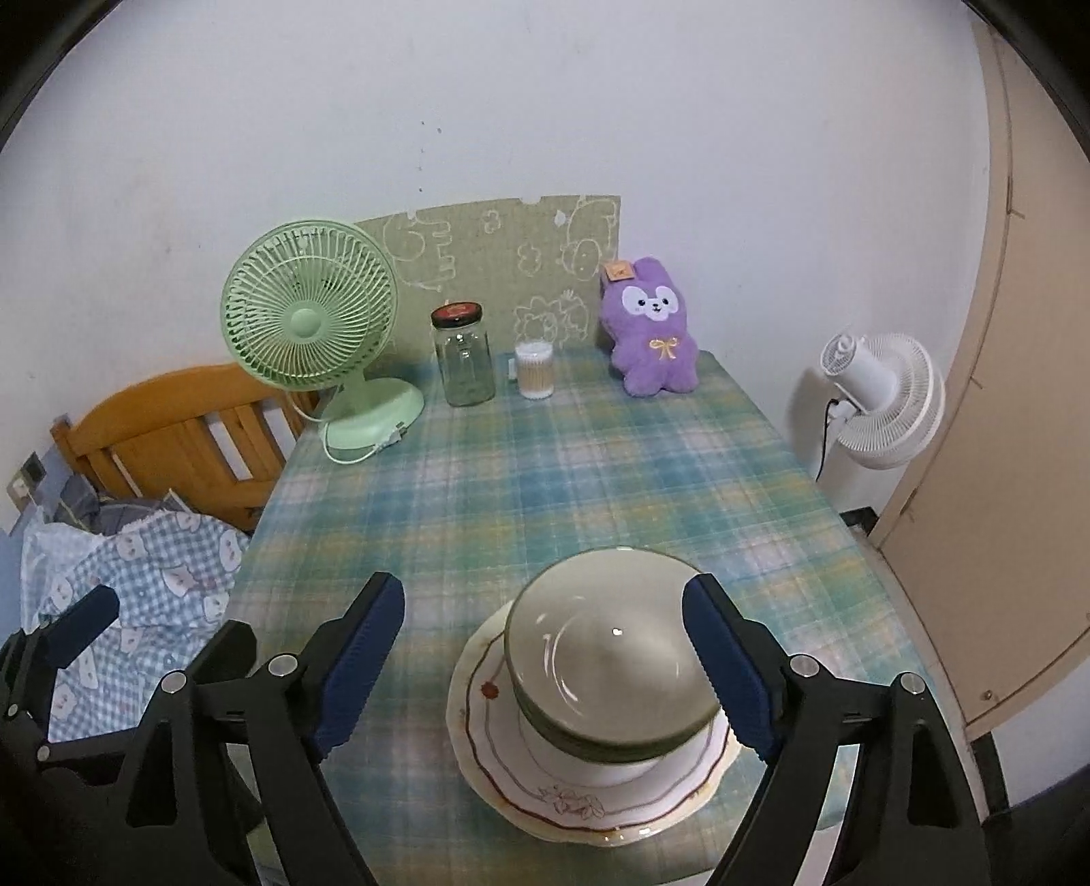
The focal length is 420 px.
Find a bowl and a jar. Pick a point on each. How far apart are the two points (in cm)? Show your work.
Bowl: pixel (610, 653), depth ≈ 20.2 cm
Jar: pixel (466, 354), depth ≈ 53.9 cm
Gap in the image plane ≈ 28.1 cm
Depth gap = 53.9 − 20.2 = 33.7 cm
Total distance = √(gap in the image plane² + depth gap²) = √(28.1² + 33.7²) = 43.9 cm
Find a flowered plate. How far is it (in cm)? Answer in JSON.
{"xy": [578, 782], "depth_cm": 21.5}
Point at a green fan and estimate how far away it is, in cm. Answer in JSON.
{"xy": [310, 323], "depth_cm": 38.2}
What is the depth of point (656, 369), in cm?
57.5
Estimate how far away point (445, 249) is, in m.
0.573
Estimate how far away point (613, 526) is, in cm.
42.2
